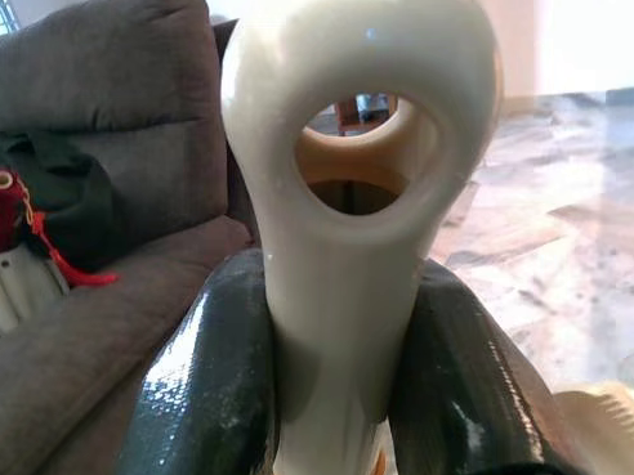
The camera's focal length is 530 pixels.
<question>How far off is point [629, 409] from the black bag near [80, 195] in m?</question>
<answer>I'd say 0.78m.</answer>
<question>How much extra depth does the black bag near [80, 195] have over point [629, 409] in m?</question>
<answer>0.31m behind.</answer>
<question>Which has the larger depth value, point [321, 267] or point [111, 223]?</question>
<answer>Point [111, 223] is farther.</answer>
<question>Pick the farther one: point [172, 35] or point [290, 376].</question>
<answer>Probably point [172, 35].</answer>
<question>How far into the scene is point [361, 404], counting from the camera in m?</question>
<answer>Maybe 0.08m.</answer>
